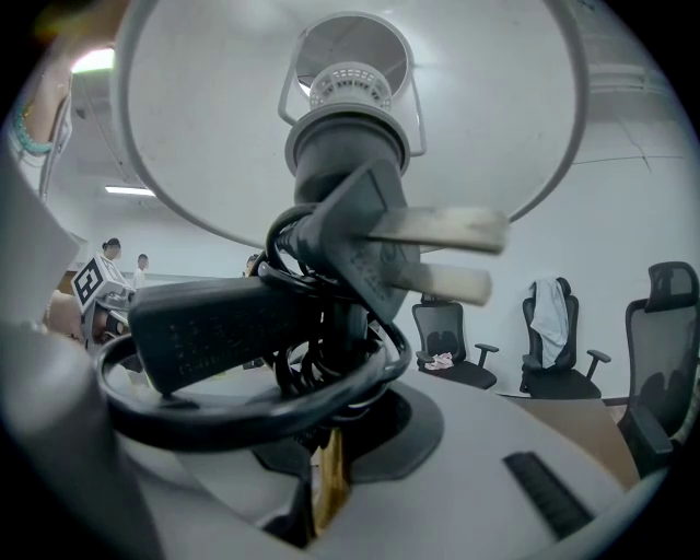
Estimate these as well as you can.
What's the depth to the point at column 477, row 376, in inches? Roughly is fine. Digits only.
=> 38
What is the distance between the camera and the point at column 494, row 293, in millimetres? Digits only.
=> 1208
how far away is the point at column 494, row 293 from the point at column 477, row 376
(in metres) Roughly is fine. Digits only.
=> 0.74
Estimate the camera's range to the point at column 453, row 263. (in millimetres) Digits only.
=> 1549
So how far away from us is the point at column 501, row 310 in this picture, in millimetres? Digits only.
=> 1147
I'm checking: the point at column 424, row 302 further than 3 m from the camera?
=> no
